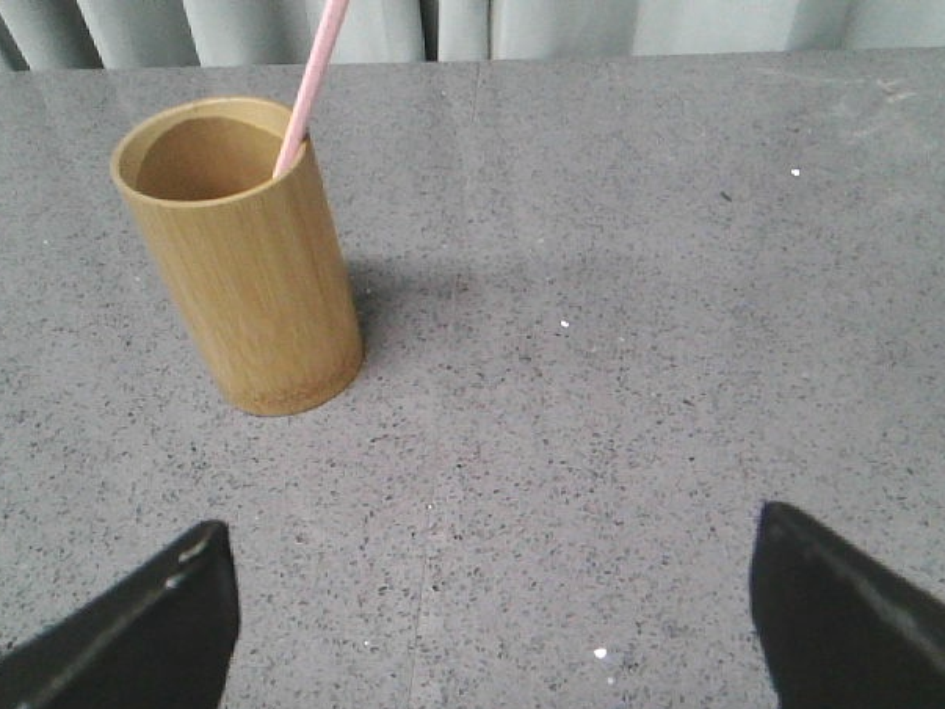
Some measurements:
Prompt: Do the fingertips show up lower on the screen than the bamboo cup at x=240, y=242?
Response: yes

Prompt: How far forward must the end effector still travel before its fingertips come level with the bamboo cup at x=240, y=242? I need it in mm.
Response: 200

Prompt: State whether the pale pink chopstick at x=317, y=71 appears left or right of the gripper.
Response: left

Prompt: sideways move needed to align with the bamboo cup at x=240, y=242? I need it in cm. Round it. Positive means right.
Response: -10

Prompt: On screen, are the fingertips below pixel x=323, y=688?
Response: no

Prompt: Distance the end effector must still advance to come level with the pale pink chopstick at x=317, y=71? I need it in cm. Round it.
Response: 22

